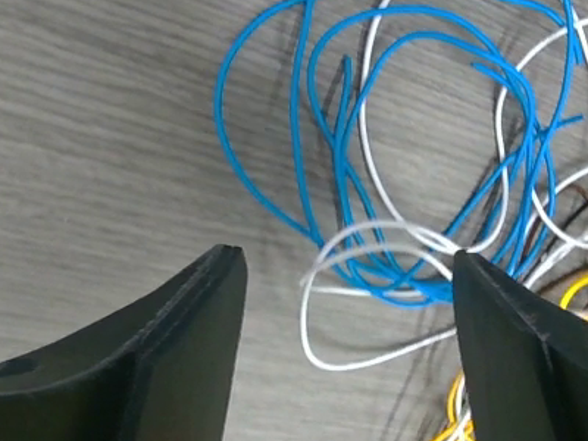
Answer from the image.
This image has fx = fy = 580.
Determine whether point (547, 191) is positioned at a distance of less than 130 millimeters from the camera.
No.
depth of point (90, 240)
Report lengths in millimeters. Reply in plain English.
Along the camera's viewing axis, point (90, 240) is 169 millimeters out.
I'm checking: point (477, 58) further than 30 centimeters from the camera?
No.
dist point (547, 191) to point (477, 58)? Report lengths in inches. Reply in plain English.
Straight-line distance, point (547, 191) to point (477, 58): 2.2 inches.
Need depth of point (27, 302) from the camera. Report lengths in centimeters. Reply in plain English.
In this image, the depth of point (27, 302) is roughly 17.1 centimeters.
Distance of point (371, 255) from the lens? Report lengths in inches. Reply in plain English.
Looking through the camera, point (371, 255) is about 7.2 inches away.
